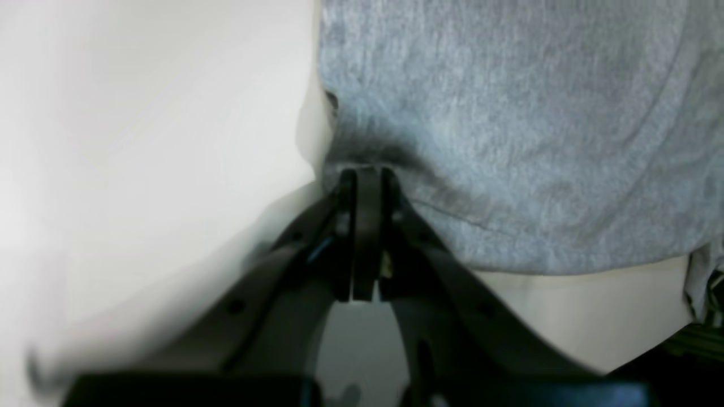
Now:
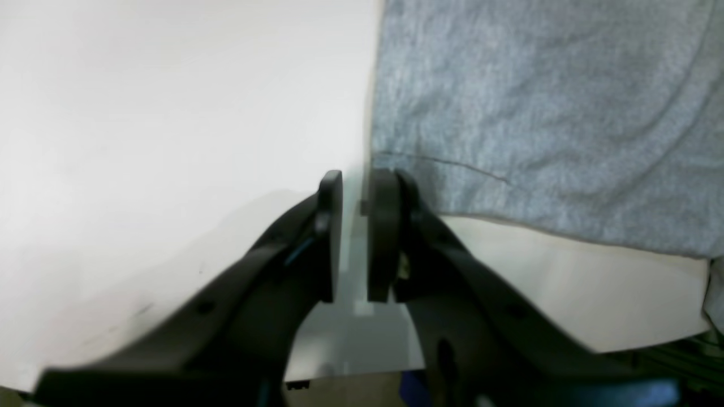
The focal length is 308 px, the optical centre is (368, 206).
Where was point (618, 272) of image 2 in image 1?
[604, 292]
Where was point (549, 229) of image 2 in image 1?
[540, 272]
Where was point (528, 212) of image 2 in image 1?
[513, 258]
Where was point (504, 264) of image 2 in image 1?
hidden
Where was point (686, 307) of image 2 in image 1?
[667, 307]
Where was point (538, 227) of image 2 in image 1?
[524, 270]
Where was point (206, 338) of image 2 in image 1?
on the gripper
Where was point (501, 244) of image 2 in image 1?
hidden
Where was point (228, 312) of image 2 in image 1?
on the gripper
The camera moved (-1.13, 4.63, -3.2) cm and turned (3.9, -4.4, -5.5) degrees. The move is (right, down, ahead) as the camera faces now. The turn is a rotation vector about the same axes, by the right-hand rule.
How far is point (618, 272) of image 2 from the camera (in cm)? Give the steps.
In image 1: (604, 292)
Lens distortion: small
With the camera's turn undone = (604, 292) rotated by (-3.9, 4.4, 5.5) degrees = (639, 347)
Parallax in y = 347 - 272 = 75 px
Pixels from centre = 347 - 206 = 141 px
Depth = (focal length · move down - pixels from centre · move ahead) / parallax = (308 · 4.63 - 141 · (-3.2)) / 75 = (1426.04 - (-451.2)) / 75 = 1877.24 / 75 = 25.0 cm
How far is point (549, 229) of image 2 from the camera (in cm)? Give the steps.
In image 1: (540, 272)
Lens distortion: small
With the camera's turn undone = (540, 272) rotated by (-3.9, 4.4, 5.5) degrees = (567, 317)
Parallax in y = 317 - 229 = 88 px
Pixels from centre = 317 - 206 = 111 px
Depth = (focal length · move down - pixels from centre · move ahead) / parallax = (308 · 4.63 - 111 · (-3.2)) / 88 = (1426.04 - (-355.2)) / 88 = 1781.24 / 88 = 20.2 cm
